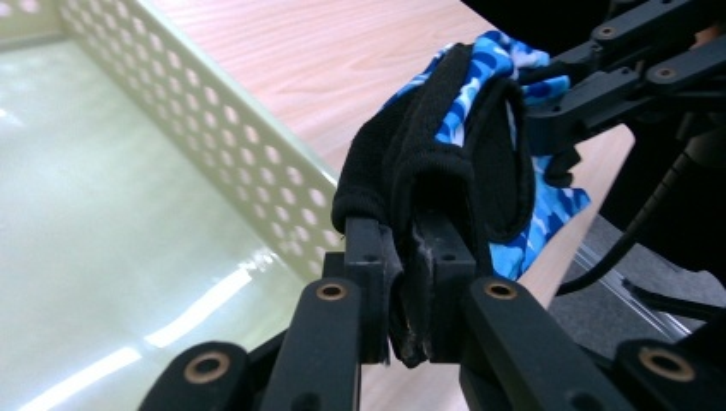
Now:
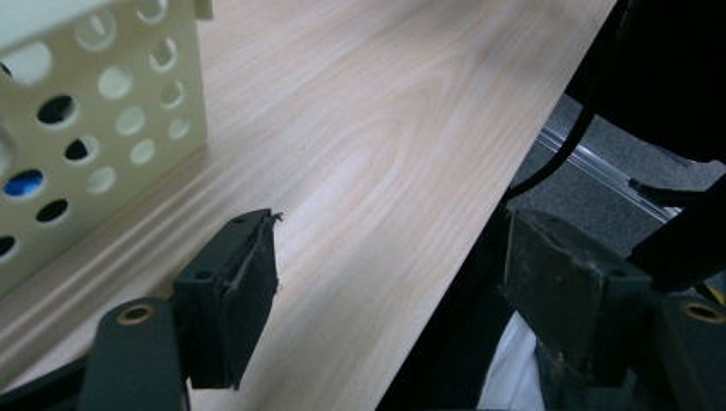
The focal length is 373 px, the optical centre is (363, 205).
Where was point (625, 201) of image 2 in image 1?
[617, 299]
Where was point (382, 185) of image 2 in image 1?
hidden
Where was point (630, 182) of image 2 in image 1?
[624, 281]
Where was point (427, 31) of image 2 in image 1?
hidden
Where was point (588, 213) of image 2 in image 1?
[581, 307]
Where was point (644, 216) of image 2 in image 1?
[635, 317]
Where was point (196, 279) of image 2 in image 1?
on the gripper
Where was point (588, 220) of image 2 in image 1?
[581, 314]
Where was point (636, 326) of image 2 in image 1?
on the gripper
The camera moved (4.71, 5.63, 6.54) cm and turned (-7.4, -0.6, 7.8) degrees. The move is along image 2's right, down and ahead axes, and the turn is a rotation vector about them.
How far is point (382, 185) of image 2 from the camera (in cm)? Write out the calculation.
In image 1: hidden, so can't triangulate
Estimated depth ≈ 16.7 cm
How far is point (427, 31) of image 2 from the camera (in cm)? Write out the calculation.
In image 1: hidden, so can't triangulate
Estimated depth ≈ 23.4 cm
